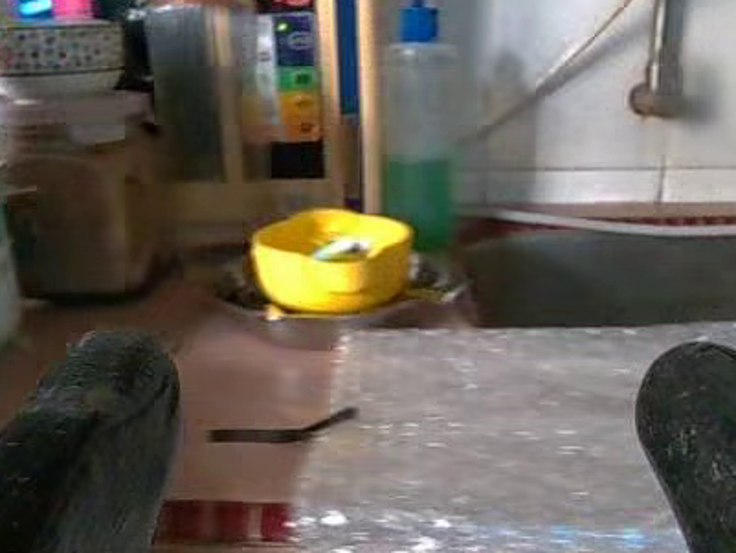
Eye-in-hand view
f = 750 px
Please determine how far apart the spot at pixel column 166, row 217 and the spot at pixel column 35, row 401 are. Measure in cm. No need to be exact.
About 53 centimetres
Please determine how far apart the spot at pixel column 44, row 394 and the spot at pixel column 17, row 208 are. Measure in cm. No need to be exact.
About 50 centimetres
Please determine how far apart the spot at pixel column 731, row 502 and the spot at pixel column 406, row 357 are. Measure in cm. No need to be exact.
About 33 centimetres
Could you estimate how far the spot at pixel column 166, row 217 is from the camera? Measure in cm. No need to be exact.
About 59 centimetres
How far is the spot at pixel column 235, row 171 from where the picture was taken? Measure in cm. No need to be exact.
About 60 centimetres
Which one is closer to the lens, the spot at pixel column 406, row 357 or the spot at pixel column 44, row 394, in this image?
The spot at pixel column 44, row 394
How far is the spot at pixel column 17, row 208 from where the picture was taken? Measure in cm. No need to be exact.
About 53 centimetres
